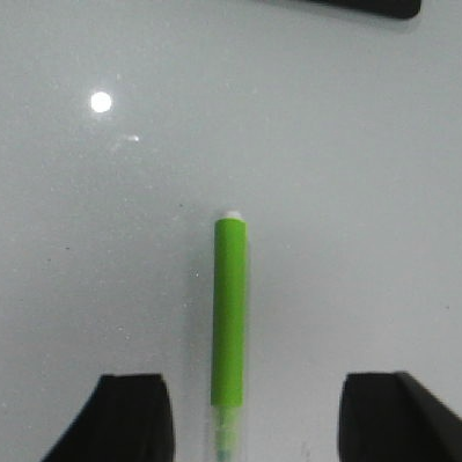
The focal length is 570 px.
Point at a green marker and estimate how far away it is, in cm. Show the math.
Position in the image: (231, 231)
Edges: (213, 338), (244, 339)
Apparent size = sqrt((244 - 213)^2 + (339 - 338)^2) = 31 px
Actual size ≈ 1.6 cm
Distance = focal length * actual size / apparent size = 570 * 1.6 / 31 = 29.4 cm
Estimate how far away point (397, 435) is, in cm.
9.3
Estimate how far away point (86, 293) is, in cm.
29.0
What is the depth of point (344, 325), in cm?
29.2
